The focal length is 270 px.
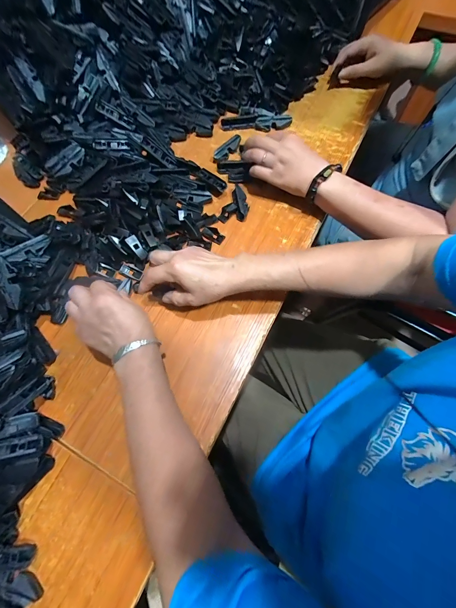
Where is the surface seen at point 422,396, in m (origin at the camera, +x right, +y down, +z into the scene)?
(0.181, 0.086, 0.247)

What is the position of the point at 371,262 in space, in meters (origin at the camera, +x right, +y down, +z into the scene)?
(0.173, -0.050, 0.320)

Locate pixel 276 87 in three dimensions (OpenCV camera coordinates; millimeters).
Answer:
(104, -464, 571)

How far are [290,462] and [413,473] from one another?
0.718 feet

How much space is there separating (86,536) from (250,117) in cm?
73.6

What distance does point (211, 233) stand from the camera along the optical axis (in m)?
0.462

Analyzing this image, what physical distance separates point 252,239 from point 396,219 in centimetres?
21.4

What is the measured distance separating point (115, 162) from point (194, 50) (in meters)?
0.322

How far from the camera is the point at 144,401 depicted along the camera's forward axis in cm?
28.8

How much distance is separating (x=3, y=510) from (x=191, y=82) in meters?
0.758

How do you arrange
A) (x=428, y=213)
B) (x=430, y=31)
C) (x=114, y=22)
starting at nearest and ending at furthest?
(x=428, y=213) → (x=114, y=22) → (x=430, y=31)

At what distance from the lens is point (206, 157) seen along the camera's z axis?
1.768 ft

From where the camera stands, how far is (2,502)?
0.301 m

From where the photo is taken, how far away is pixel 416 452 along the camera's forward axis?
0.224 meters

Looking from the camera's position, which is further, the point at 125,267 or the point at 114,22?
the point at 114,22

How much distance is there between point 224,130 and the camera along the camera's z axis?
563mm

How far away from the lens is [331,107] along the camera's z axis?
58.1 cm

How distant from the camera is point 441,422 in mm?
223

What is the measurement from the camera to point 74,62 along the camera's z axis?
50.5 cm

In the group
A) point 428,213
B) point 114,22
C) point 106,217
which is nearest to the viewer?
point 428,213

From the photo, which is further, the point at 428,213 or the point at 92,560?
the point at 428,213

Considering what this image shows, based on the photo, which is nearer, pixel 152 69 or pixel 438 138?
pixel 438 138

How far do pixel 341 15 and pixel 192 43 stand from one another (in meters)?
0.368
